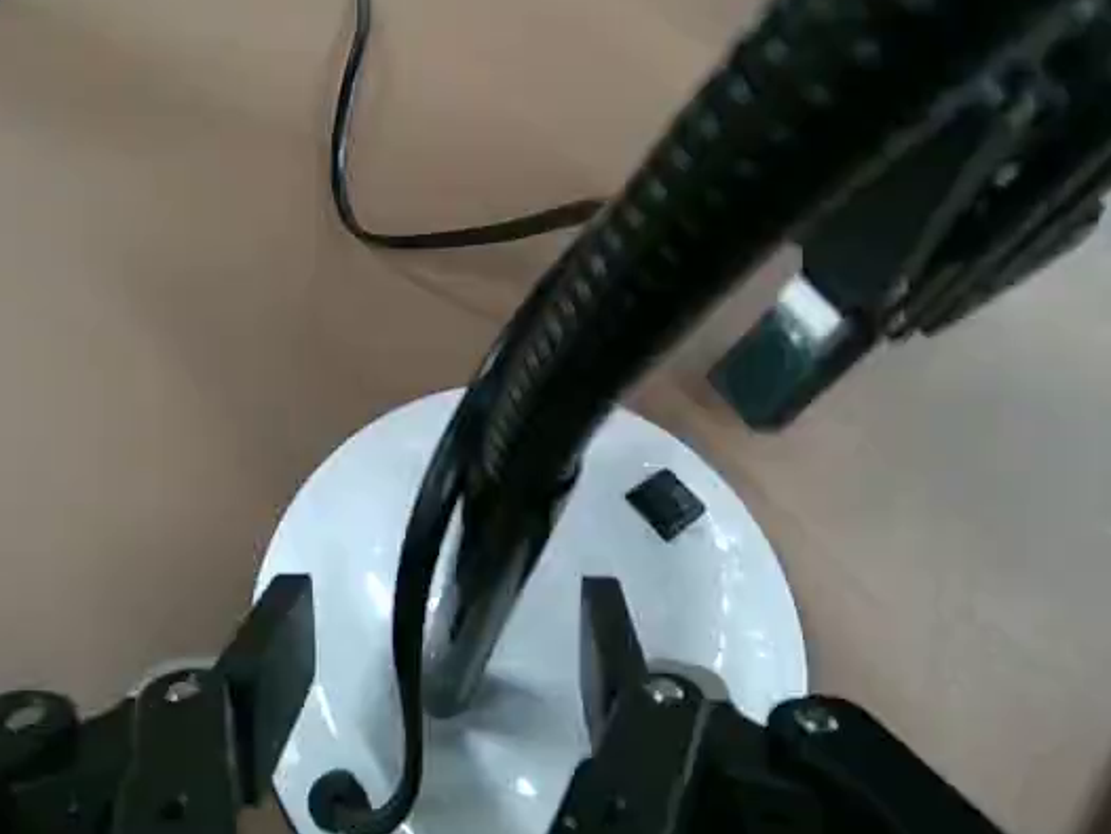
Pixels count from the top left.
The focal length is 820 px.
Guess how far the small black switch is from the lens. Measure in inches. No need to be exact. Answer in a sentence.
The camera is separated from the small black switch by 9 inches.
